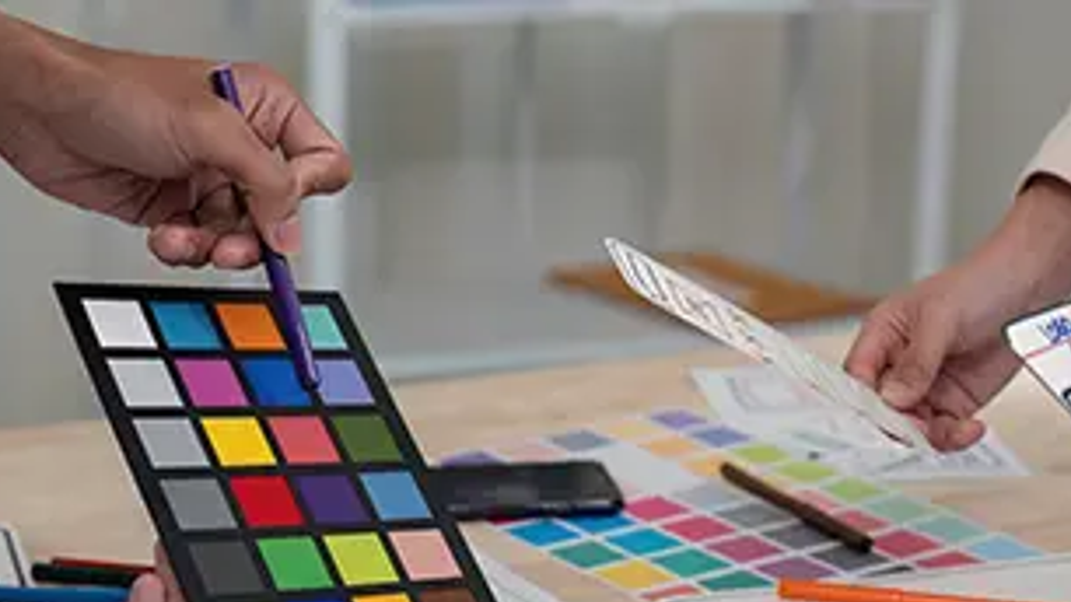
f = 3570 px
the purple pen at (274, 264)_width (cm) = 1.0
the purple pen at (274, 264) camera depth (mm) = 1590
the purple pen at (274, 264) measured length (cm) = 14.6
